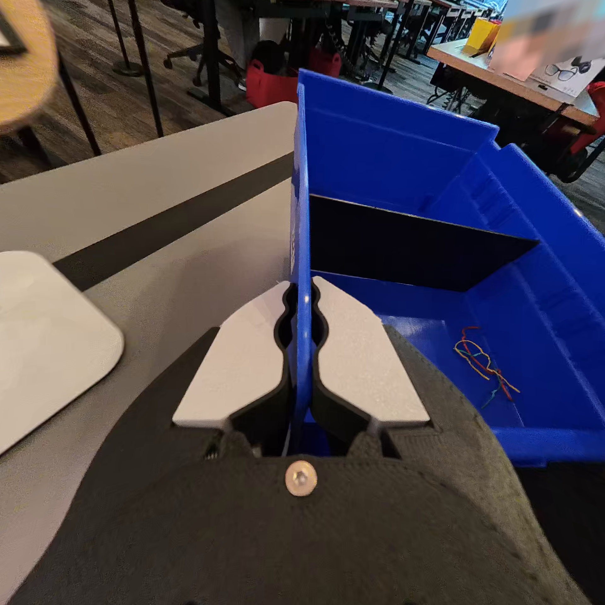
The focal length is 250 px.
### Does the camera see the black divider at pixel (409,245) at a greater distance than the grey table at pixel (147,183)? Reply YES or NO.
NO

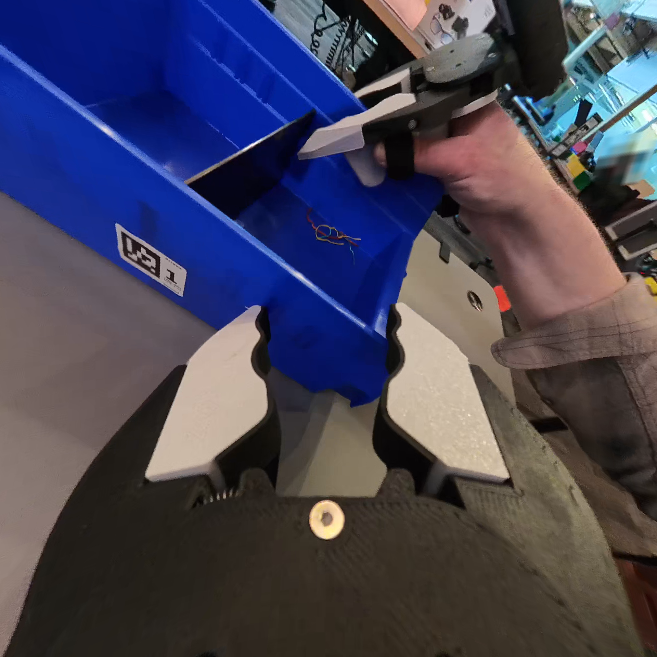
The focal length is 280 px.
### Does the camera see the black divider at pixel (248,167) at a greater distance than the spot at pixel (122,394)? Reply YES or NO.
YES

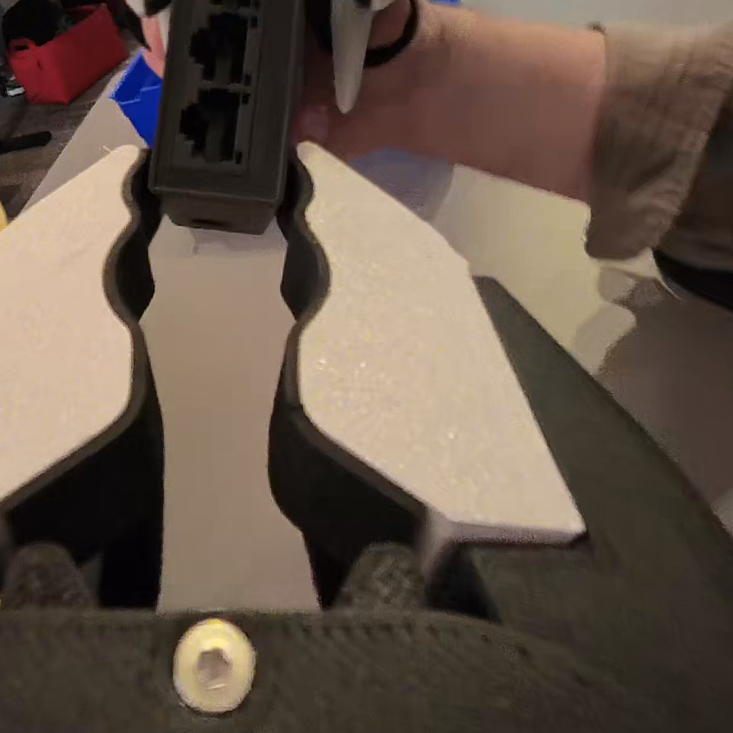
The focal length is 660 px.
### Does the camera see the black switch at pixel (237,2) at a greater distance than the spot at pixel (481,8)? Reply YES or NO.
NO

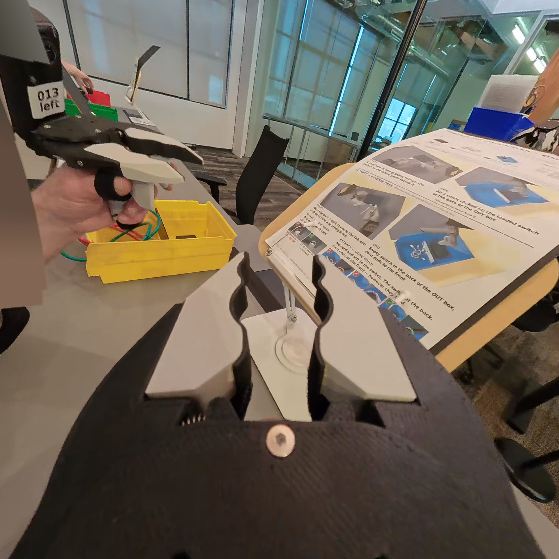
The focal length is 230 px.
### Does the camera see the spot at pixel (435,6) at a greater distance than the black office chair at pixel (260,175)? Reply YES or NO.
YES

